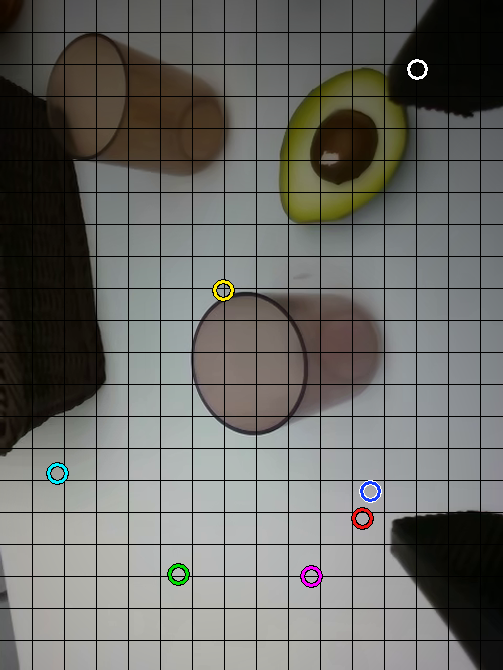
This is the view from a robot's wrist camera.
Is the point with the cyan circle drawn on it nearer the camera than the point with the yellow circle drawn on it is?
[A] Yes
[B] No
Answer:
B
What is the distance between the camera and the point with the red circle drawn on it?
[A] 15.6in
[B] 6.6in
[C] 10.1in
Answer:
A
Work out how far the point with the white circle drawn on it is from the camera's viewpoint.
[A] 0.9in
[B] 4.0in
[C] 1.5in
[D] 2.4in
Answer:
B
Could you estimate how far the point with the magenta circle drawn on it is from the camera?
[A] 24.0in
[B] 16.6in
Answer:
B
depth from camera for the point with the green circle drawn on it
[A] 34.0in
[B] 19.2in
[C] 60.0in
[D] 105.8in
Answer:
B
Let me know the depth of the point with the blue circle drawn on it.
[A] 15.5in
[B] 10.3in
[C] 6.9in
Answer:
A
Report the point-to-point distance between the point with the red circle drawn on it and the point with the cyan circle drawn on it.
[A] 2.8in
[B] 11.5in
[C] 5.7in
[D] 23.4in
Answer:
B
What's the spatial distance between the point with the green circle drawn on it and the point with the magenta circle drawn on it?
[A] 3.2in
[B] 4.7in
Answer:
B
